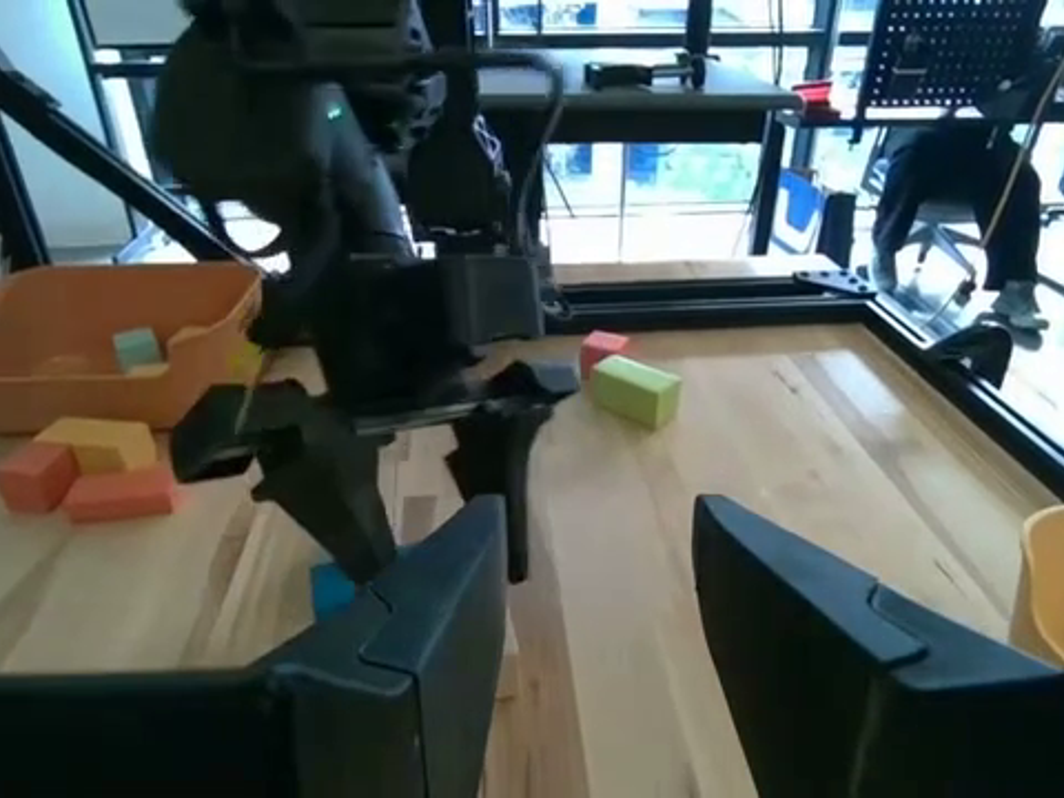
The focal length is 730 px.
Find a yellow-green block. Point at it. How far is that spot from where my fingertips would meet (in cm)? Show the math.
Where the fingertips would meet: at (613, 524), depth ≈ 10.9 cm
Yellow-green block: at (632, 389), depth ≈ 51.9 cm
Ahead = object depth − fingertip depth = 51.9 − 10.9 = 41.0 cm
Right of the fingertips ≈ 5.4 cm
Down from the fingertips ≈ -2.7 cm
Distance = √(ahead² + right² + down²) = √(41.0² + 5.4² + (-2.7)²) = 41.4 cm
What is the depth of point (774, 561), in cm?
8.1
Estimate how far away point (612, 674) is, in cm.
33.7
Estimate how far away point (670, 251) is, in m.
3.153
